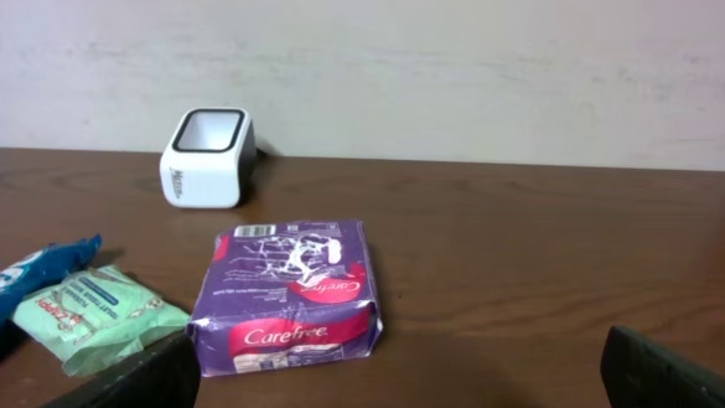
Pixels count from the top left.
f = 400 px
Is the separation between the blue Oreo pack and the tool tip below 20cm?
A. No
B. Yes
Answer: A
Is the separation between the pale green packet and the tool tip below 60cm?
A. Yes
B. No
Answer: A
